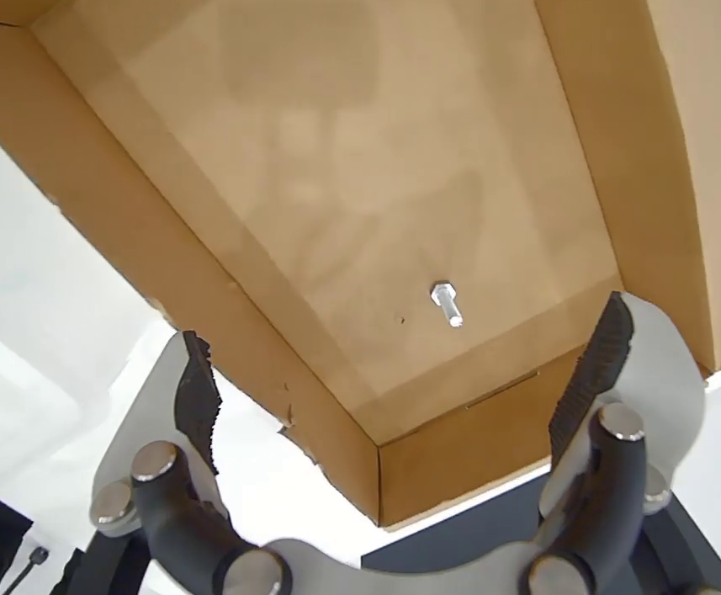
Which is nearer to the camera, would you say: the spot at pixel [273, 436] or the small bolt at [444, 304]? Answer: small bolt at [444, 304]
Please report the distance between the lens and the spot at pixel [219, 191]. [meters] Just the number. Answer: 0.218
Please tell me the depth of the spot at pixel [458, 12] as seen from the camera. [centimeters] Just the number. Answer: 18.3
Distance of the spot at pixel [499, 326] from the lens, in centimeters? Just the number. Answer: 25.2
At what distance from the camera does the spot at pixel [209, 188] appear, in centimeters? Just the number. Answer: 21.7
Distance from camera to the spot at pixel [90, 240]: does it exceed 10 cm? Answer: yep
